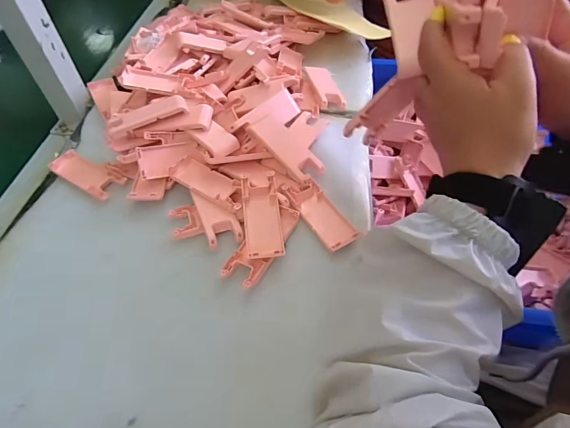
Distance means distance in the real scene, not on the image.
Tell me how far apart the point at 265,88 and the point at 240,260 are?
0.263 metres

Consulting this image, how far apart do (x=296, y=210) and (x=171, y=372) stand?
0.208 metres

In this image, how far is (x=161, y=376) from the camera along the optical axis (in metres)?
0.331

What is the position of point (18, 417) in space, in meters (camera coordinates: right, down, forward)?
(-0.217, 0.165, 0.289)

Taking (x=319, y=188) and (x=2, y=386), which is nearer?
(x=2, y=386)

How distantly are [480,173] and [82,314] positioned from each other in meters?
0.368

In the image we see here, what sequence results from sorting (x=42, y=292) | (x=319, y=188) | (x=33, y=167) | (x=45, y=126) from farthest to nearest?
(x=45, y=126) → (x=33, y=167) → (x=319, y=188) → (x=42, y=292)

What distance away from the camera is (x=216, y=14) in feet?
2.336

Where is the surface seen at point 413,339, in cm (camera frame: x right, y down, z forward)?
(7.4, 7.3, 22.0)

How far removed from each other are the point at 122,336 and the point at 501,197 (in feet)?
1.116

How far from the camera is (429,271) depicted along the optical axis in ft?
0.792

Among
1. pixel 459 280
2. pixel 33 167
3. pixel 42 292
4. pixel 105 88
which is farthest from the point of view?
pixel 105 88

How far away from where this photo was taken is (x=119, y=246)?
0.403 m

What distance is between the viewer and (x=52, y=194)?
1.459 feet

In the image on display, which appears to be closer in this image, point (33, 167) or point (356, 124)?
point (356, 124)

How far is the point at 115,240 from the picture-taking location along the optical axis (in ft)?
1.327

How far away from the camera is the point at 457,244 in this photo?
236 millimetres

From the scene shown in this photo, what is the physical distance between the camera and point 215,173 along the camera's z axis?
0.451 metres

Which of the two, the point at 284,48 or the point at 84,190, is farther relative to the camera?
the point at 284,48

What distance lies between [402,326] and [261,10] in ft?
2.289

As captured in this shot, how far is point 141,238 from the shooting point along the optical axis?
411mm

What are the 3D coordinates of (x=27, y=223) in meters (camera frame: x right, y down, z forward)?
(-0.298, 0.010, 0.412)

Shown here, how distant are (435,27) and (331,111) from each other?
25.9cm
